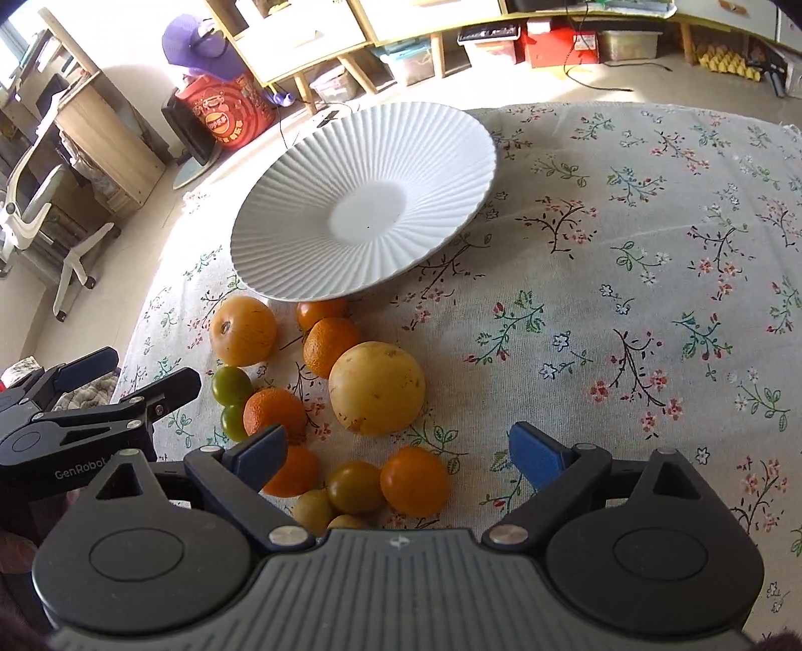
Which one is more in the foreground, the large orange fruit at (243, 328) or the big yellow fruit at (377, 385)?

The big yellow fruit is closer to the camera.

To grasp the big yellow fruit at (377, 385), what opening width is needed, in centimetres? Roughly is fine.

That'd be about 5 centimetres.

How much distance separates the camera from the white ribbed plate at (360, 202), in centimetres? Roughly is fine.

Maybe 29 centimetres.

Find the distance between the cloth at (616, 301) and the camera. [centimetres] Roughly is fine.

Maybe 18 centimetres.

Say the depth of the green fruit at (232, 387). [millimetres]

Depth: 230 millimetres.

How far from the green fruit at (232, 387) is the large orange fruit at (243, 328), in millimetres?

Straight line: 40 millimetres.

